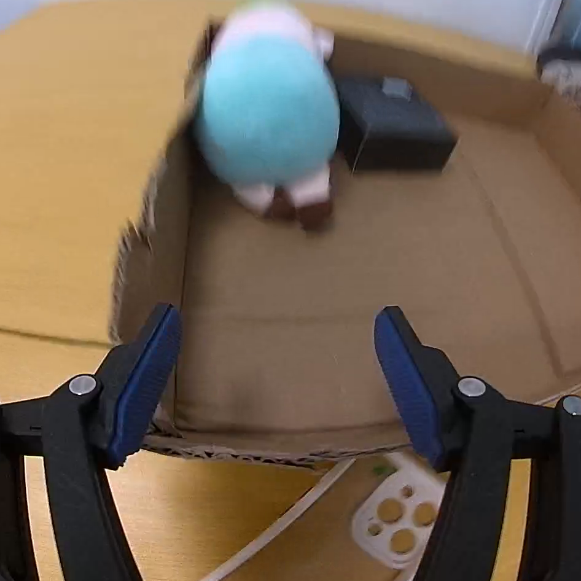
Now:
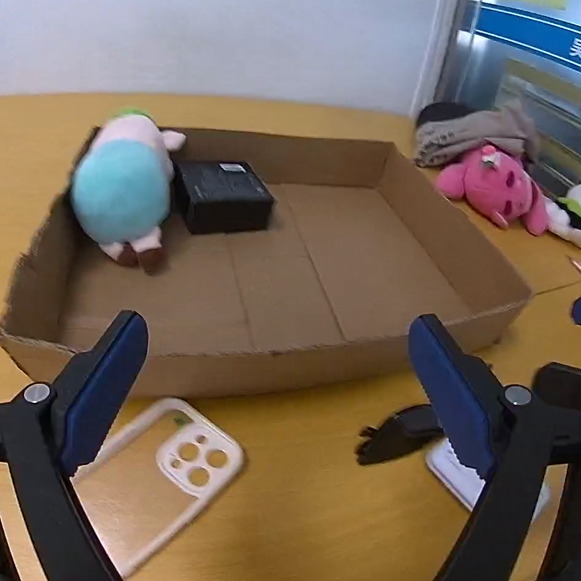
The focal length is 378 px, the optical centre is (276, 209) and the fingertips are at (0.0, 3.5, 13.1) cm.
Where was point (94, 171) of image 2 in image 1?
[244, 81]
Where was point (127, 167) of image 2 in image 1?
[294, 76]
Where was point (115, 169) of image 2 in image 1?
[277, 78]
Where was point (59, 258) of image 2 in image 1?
[177, 217]
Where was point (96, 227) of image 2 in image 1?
[239, 164]
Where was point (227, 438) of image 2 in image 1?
[439, 485]
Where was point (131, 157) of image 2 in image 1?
[295, 62]
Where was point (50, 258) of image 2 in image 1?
[166, 217]
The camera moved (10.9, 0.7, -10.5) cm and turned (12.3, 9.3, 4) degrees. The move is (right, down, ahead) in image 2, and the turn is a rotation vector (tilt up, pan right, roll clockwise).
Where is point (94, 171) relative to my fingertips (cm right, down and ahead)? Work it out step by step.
Same point in image 1: (244, 81)
Lens distortion: too large to triangulate
Depth: about 32.2 cm
Right of the camera: about -16.9 cm
Down from the camera: about -3.5 cm
Offset = (right, down, depth) - fingertips = (-16.9, -3.5, 32.2) - (0.0, 3.5, 13.1) = (-16.9, -7.0, 19.1) cm
If I closed now, would that point be between the fingertips? no
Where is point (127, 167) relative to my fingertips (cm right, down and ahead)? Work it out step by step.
Same point in image 1: (294, 76)
Lens distortion: too large to triangulate
Depth: about 33.2 cm
Right of the camera: about -13.9 cm
Down from the camera: about -3.9 cm
Offset = (right, down, depth) - fingertips = (-13.9, -3.9, 33.2) - (0.0, 3.5, 13.1) = (-13.9, -7.4, 20.1) cm
If I closed now, would that point be between the fingertips? no
